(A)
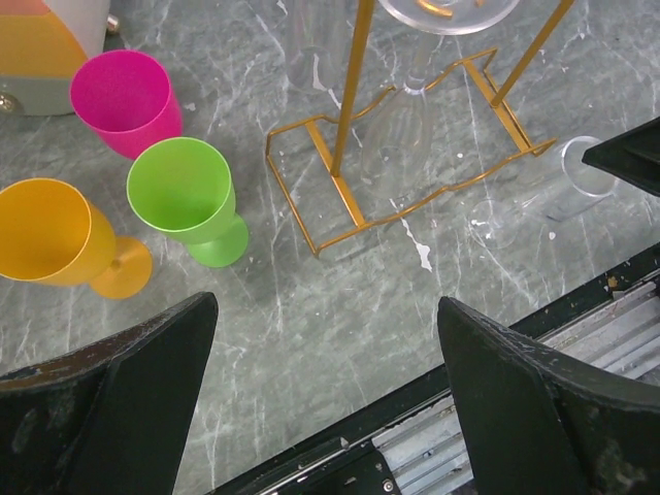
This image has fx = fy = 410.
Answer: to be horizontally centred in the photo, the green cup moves right.
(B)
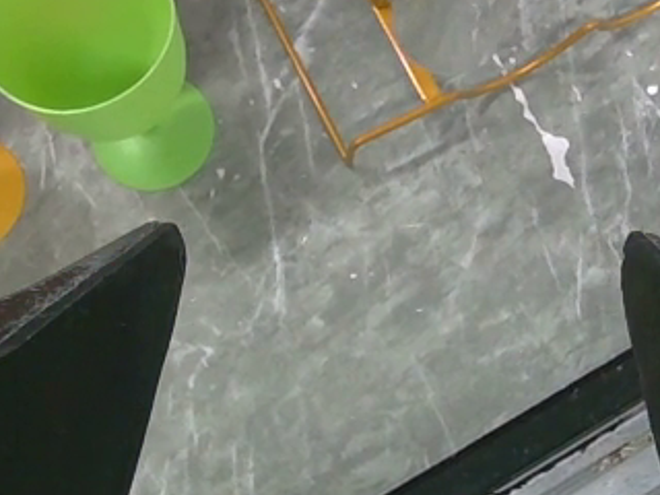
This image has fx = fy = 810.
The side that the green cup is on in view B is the left.
